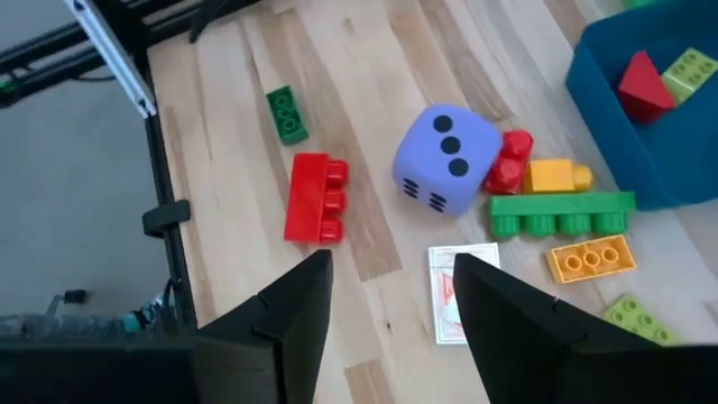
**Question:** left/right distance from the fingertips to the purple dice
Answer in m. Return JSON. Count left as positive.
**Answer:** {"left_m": -0.07}

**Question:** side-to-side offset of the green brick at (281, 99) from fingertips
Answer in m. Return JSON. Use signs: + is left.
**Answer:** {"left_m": 0.10}

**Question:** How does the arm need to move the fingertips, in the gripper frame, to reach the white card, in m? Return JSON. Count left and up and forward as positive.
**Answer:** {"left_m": -0.07, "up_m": -0.17, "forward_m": 0.18}

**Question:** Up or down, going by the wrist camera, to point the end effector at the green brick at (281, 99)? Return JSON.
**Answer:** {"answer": "up"}

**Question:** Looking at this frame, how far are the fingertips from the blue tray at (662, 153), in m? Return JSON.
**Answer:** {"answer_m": 0.40}

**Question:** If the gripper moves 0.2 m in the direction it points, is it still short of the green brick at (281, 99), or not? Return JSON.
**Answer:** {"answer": true}

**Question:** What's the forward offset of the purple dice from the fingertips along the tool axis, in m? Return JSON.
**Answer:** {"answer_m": 0.22}

